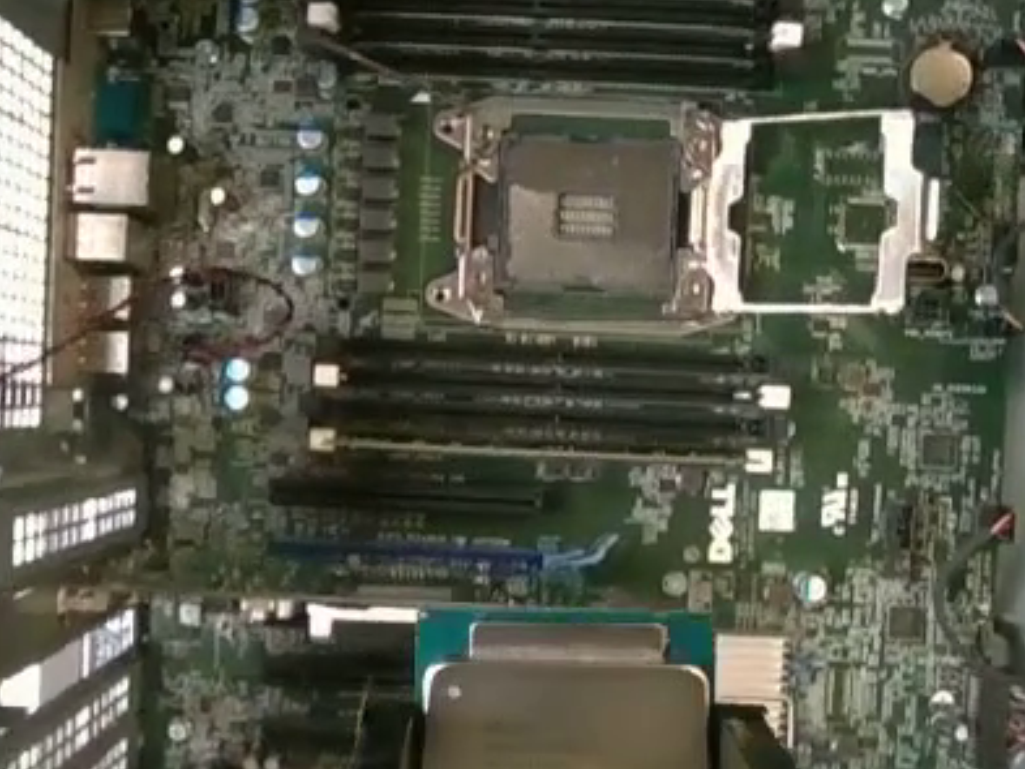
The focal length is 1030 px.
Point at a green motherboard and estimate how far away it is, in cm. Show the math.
Location: (577, 282)
Endpoints: (157, 384), (1000, 384)
Span in the image = 1000 - 157 = 843 px
Real span ≈ 27.8 cm
Distance = focal length · real span / span in the image = 1030 · 27.8 / 843 = 34.0 cm
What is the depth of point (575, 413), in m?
0.342
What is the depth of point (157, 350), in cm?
34.2
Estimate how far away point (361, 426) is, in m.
0.335
